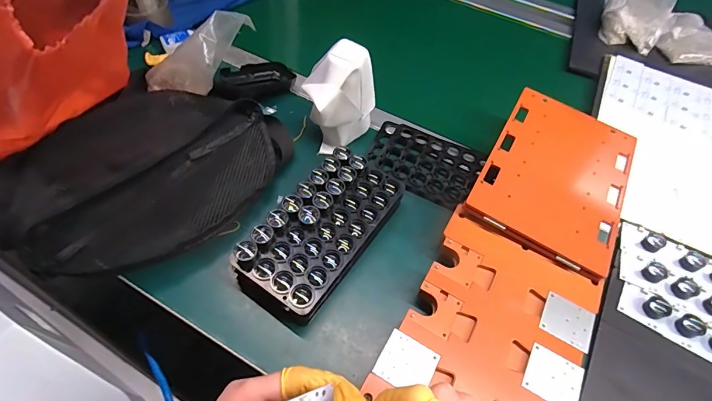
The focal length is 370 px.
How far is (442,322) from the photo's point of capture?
0.359 metres

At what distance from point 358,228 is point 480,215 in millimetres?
136

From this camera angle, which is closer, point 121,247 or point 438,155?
point 121,247

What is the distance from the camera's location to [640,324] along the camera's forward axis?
0.400m

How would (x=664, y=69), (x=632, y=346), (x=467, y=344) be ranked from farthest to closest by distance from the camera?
1. (x=664, y=69)
2. (x=632, y=346)
3. (x=467, y=344)

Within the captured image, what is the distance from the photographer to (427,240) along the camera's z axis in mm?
456

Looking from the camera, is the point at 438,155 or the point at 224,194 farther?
the point at 438,155

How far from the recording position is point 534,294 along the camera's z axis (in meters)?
0.381

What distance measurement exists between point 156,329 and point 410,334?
0.386 metres

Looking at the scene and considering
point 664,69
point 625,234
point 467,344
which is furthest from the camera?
point 664,69

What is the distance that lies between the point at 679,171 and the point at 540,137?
230 millimetres

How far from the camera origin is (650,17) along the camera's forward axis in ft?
2.302

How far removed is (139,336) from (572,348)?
54.0 centimetres

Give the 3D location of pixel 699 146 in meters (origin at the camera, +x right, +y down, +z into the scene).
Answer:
(0.515, -0.081, 0.558)

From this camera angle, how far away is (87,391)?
40.3cm

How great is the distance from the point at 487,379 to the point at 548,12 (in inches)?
30.30

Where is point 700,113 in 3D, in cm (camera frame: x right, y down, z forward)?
(55.7, -14.1, 60.2)

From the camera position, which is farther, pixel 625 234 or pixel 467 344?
pixel 625 234

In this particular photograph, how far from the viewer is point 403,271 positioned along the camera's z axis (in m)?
0.428

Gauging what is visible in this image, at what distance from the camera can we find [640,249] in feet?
1.497

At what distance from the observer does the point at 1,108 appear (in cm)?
38.0

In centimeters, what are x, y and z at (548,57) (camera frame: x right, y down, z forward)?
(39.1, -29.0, 75.5)

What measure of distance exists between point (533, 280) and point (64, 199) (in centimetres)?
49.9
